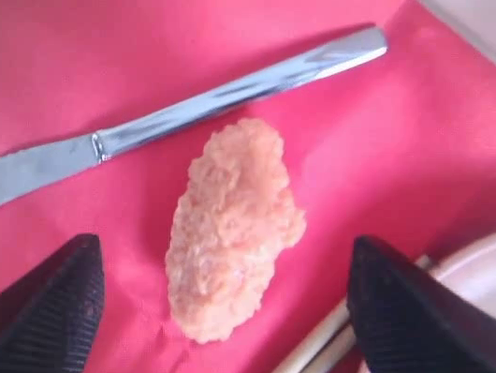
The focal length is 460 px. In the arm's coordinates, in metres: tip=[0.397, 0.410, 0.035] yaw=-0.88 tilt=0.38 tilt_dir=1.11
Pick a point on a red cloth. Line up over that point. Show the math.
Red cloth: pixel (65, 35)
Where the gripper would land: (240, 245)
Error right in the picture ≈ -0.072 m
Error up in the picture ≈ 0.071 m
Picture right, in the arm's axes = (cos(yaw), sin(yaw)) = (cos(-0.88), sin(-0.88)) = (0.637, -0.771)
Picture up, in the arm's axes = (-sin(yaw), cos(yaw)) = (0.771, 0.637)
Move = error right × picture right + error up × picture up = -0.072 × (0.637, -0.771) + 0.071 × (0.771, 0.637) = (0.009, 0.101) m
New position = tip + move = (0.397, 0.410) + (0.009, 0.101) = (0.406, 0.511) m
Length of the move = √(0.009² + 0.101²) = 0.101 m
Lined up before moving (within 0.02 m)? 0.101 ≥ 0.02, so no
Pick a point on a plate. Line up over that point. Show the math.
Plate: pixel (485, 274)
Where the gripper would land: (240, 245)
Error right in the picture ≈ 0.075 m
Error up in the picture ≈ -0.007 m
Picture right, in the arm's axes = (cos(yaw), sin(yaw)) = (cos(-0.88), sin(-0.88)) = (0.637, -0.771)
Picture up, in the arm's axes = (-sin(yaw), cos(yaw)) = (0.771, 0.637)
Move = error right × picture right + error up × picture up = 0.075 × (0.637, -0.771) + (-0.007) × (0.771, 0.637) = (0.042, -0.062) m
New position = tip + move = (0.397, 0.410) + (0.042, -0.062) = (0.439, 0.348) m
Length of the move = √(0.042² + (-0.062)²) = 0.075 m
Lined up before moving (within 0.02 m)? 0.075 ≥ 0.02, so no
